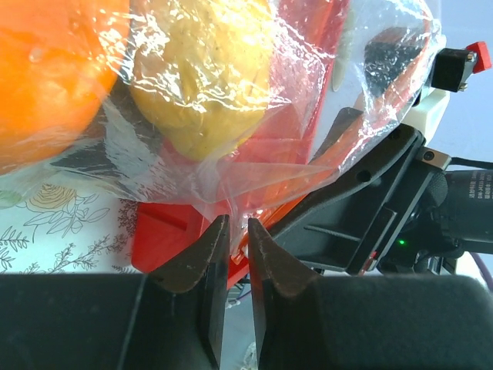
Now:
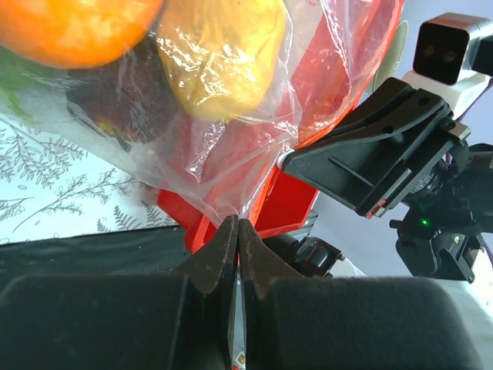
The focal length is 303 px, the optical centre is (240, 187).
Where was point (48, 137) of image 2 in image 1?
out of view
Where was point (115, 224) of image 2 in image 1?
hidden
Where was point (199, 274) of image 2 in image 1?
on the gripper
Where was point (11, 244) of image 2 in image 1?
out of view
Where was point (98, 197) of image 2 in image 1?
hidden
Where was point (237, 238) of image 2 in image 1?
on the gripper
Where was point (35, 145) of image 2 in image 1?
out of view
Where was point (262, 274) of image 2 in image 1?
on the gripper
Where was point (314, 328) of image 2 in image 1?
on the gripper
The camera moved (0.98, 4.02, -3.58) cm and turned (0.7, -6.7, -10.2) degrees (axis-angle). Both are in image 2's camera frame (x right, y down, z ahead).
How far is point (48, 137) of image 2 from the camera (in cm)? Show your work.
In image 1: out of view, so can't triangulate
Depth ≈ 21.2 cm
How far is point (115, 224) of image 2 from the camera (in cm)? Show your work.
In image 1: hidden, so can't triangulate
Depth ≈ 29.4 cm
